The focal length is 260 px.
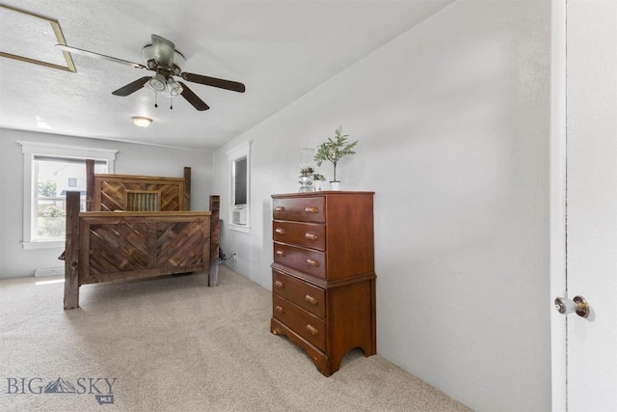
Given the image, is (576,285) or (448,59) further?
(448,59)

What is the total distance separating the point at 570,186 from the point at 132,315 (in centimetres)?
357

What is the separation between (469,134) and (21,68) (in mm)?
3593

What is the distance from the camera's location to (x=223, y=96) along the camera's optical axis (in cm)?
297

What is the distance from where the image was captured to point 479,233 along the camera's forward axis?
146 cm

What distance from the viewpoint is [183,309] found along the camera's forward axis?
299 centimetres

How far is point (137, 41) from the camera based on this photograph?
1.91m

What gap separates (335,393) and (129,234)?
308cm

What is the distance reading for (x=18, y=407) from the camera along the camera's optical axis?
150cm

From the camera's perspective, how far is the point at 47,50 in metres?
2.03

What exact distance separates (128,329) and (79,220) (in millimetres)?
1501

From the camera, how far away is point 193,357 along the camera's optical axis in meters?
2.02

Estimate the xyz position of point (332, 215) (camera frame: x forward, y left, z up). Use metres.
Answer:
(1.83, -0.16, -0.07)

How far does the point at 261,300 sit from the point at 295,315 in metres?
1.26

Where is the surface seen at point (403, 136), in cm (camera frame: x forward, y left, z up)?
(185, -67, 49)

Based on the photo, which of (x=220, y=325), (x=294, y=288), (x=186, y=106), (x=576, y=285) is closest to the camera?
(x=576, y=285)

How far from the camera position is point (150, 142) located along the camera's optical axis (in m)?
5.07

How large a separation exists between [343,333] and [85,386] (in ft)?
5.60

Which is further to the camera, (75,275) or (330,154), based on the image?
(75,275)

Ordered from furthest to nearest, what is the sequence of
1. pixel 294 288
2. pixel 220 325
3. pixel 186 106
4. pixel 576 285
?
1. pixel 186 106
2. pixel 220 325
3. pixel 294 288
4. pixel 576 285

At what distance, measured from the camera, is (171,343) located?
7.29 ft

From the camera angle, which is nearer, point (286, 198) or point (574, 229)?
point (574, 229)

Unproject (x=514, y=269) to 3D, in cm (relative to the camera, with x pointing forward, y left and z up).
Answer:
(132, -103, -32)
